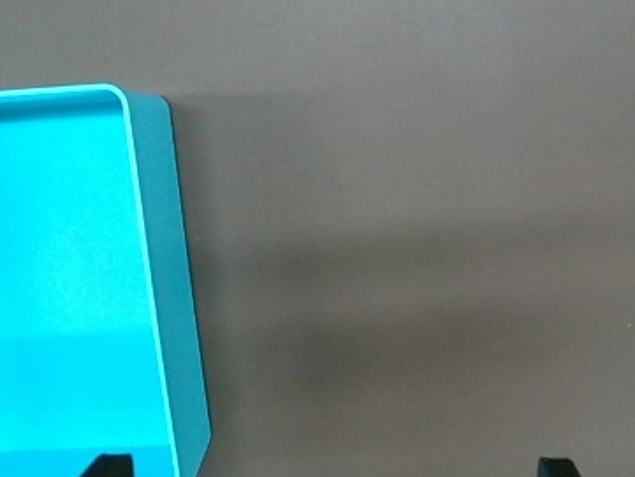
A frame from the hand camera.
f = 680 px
the spot at pixel (x=382, y=300) depth estimate (centimetres):
56
the spot at pixel (x=257, y=27) depth estimate (centimetres):
52
the spot at pixel (x=243, y=157) depth estimate (centimetres):
55
the spot at pixel (x=458, y=335) depth estimate (centimetres):
56
